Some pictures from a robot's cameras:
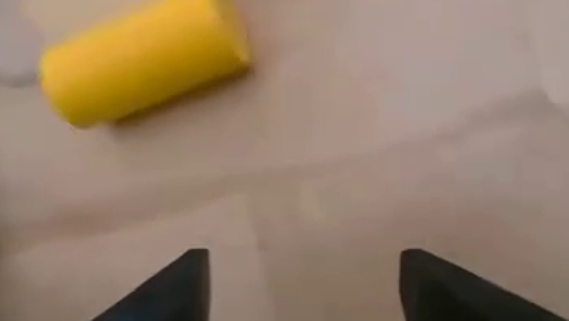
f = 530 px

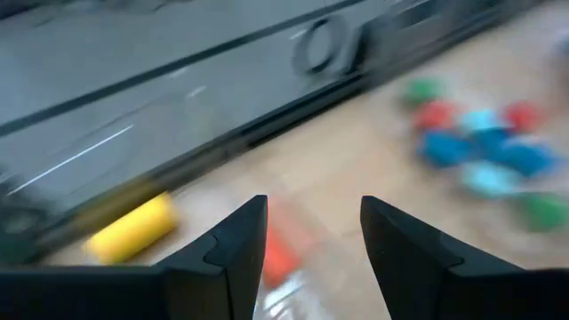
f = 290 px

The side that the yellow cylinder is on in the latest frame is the left.
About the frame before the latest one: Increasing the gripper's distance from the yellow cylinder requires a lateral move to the right.
